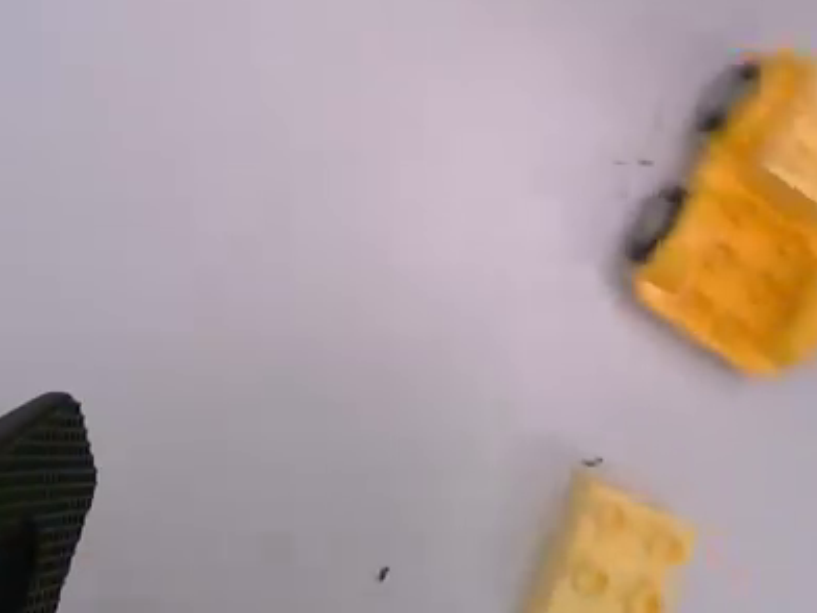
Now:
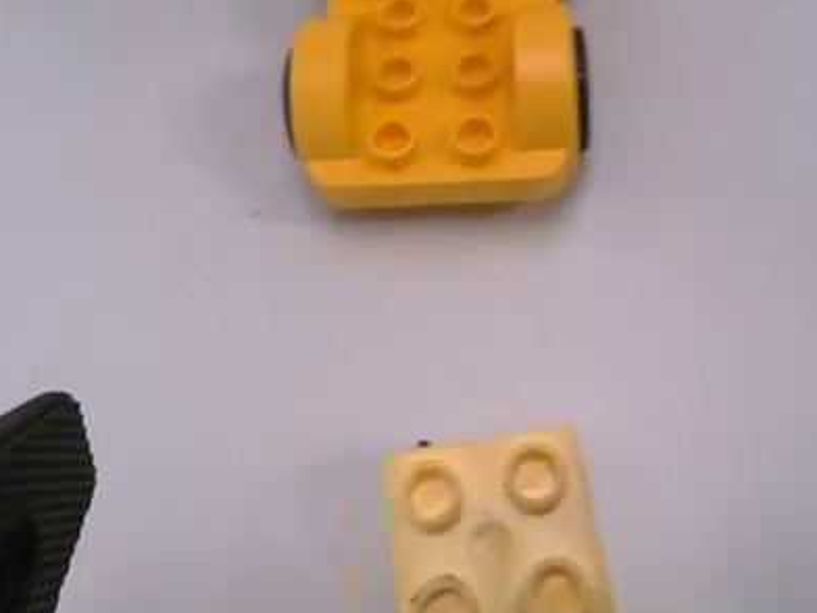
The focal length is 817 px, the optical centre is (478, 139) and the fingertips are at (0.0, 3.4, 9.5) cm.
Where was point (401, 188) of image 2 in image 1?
[680, 325]
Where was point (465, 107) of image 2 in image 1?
[744, 303]
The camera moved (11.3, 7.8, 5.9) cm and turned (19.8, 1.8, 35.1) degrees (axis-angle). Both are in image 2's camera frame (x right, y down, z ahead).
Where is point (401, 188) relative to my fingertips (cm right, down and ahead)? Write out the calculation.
Match in image 1: (680, 325)
Lens distortion: small
Without the rotation = (680, 325) rotated by (-19.8, -1.8, -35.1) degrees = (844, 467)
Disparity in x = 844 − 401 = 443 px
Pixels from centre = 844 − 478 = 366 px
Depth = (focal length × move right − pixels from centre × move ahead) ÷ disparity = (817 × 11.3 − 366 × 5.9) ÷ 443 = (9232.1 − 2159.4) ÷ 443 = 7072.7 ÷ 443 = 16.0 cm
Right of the camera = (x − centre x) × depth ÷ focal length = (401 − 478) × 16.0 ÷ 817 = -1.5 cm
Down from the camera = (y − centre y) × depth ÷ focal length = (188 − 139) × 16.0 ÷ 817 = 1.0 cm
Offset = (right, down, depth) − fingertips = (-1.5, 1.0, 16.0) − (0.0, 3.4, 9.5) = (-1.5, -2.4, 6.5) cm
Between the fingers? no
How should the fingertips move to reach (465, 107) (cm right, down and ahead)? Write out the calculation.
Match in image 1: (744, 303)
Lens distortion: small
Without the rotation = (744, 303) rotated by (-19.8, -1.8, -35.1) degrees = (880, 403)
Disparity in x = 880 − 465 = 415 px
Pixels from centre = 880 − 478 = 402 px
Depth = (focal length × move right − pixels from centre × move ahead) ÷ disparity = (817 × 11.3 − 402 × 5.9) ÷ 415 = (9232.1 − 2371.8) ÷ 415 = 6860.3 ÷ 415 = 16.5 cm
Right of the camera = (x − centre x) × depth ÷ focal length = (465 − 478) × 16.5 ÷ 817 = -0.3 cm
Down from the camera = (y − centre y) × depth ÷ focal length = (107 − 139) × 16.5 ÷ 817 = -0.6 cm
Offset = (right, down, depth) − fingertips = (-0.3, -0.6, 16.5) − (0.0, 3.4, 9.5) = (-0.3, -4.0, 7.0) cm
Between the fingers? no
